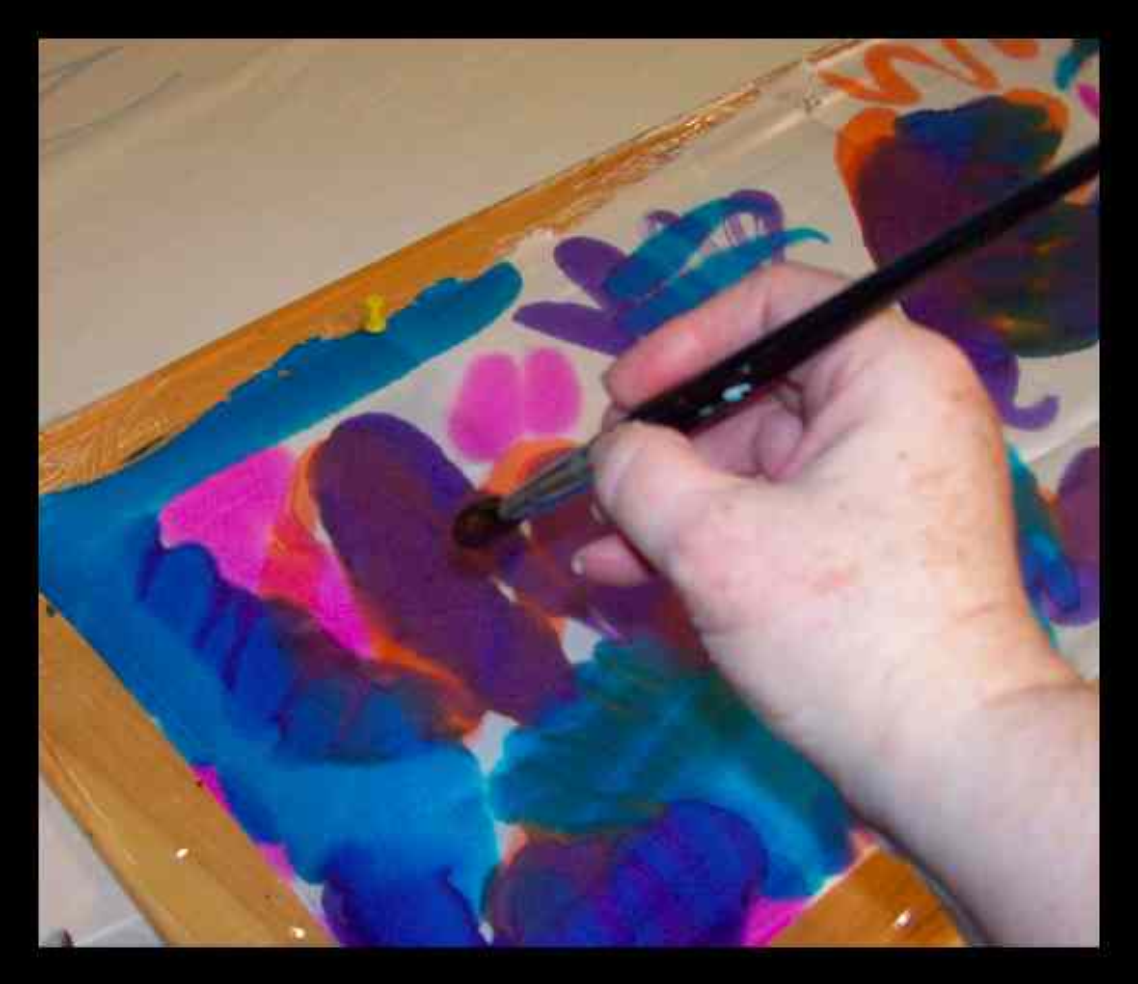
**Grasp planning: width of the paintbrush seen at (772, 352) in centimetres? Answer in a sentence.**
I'd estimate 1.0cm.

